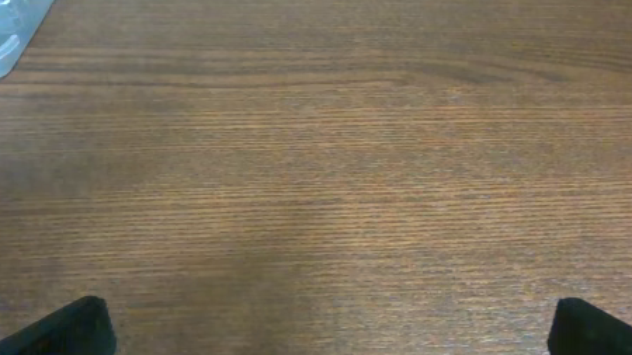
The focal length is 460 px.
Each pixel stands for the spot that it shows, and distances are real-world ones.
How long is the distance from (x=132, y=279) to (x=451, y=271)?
0.14 meters

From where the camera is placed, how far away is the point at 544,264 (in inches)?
8.02

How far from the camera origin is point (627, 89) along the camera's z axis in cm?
26.0

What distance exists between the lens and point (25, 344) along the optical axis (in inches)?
2.87

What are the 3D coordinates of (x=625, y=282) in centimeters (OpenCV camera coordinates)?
(13.9, 4.7, 20.1)

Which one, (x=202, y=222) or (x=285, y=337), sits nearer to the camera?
(x=285, y=337)

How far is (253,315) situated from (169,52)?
6.13 inches

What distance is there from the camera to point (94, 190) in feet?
0.70

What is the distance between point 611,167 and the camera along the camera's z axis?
0.760 ft

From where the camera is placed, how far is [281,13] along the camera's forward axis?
27.8cm

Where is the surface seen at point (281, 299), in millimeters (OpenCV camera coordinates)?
(-14, 50, 191)

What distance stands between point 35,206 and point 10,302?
42mm

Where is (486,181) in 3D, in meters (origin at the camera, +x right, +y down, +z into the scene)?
(0.085, 0.002, 0.224)

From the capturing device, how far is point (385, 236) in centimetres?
20.7

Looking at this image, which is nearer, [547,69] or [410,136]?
[410,136]

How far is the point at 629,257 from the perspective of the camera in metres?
0.21

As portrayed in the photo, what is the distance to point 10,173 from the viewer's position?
21.5 centimetres

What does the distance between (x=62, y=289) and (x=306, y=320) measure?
100 mm

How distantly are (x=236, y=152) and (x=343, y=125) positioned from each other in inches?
2.22

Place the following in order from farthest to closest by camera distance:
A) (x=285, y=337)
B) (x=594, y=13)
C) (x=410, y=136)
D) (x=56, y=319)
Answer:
(x=594, y=13)
(x=410, y=136)
(x=285, y=337)
(x=56, y=319)

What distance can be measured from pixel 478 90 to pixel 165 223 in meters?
0.18

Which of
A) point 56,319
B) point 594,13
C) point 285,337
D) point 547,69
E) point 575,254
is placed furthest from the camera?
point 594,13

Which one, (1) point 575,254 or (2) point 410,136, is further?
(2) point 410,136
